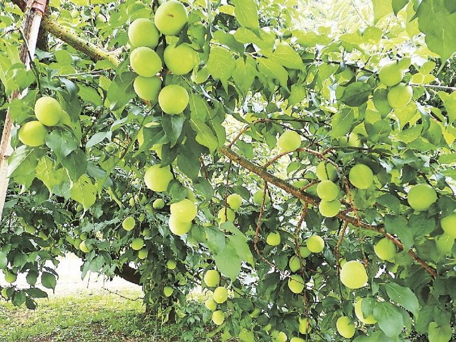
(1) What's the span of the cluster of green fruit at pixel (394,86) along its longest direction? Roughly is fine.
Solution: It's about 9 cm long.
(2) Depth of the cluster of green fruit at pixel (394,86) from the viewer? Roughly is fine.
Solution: 81 cm, roughly.
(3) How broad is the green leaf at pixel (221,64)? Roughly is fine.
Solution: About 4 cm across.
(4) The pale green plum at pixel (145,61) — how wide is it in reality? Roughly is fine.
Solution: It's about 4 cm across.
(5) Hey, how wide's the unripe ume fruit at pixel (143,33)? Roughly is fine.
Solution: I'd estimate 4 cm.
